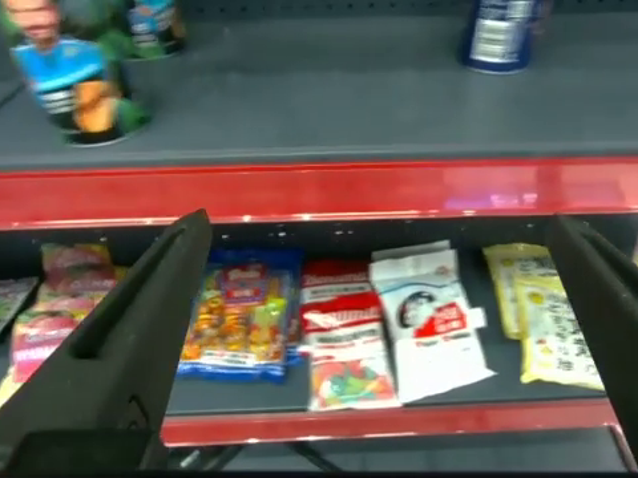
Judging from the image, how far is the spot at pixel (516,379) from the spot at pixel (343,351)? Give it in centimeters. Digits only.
25.1
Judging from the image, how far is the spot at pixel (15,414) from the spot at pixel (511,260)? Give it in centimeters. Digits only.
76.8
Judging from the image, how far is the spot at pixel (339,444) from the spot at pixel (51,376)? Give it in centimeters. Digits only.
95.8
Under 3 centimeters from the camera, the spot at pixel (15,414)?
No
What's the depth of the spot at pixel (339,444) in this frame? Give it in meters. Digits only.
0.931
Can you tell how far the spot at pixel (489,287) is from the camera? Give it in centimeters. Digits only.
71.7
